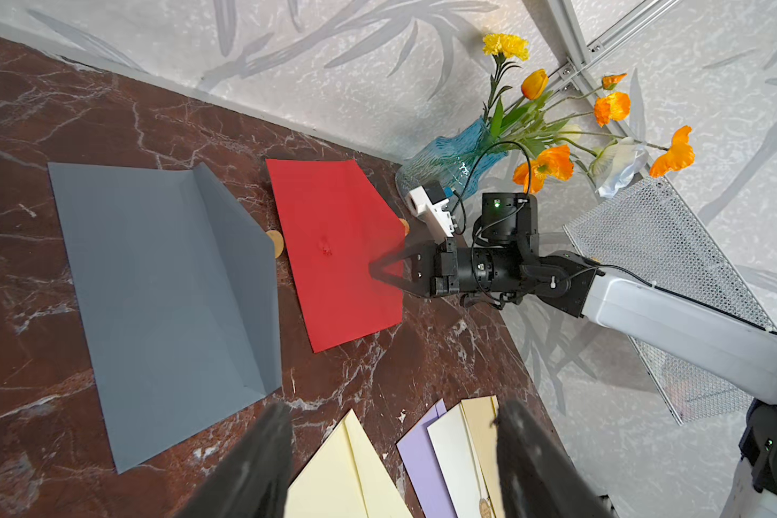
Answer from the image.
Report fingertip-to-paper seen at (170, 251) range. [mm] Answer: About 295 mm.
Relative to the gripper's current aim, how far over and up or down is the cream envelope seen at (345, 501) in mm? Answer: 44 mm left; 269 mm down.
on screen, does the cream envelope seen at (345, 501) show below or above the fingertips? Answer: Below.
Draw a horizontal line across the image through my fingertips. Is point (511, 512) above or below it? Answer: Below.
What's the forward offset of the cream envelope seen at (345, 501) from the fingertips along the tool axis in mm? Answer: About 116 mm.
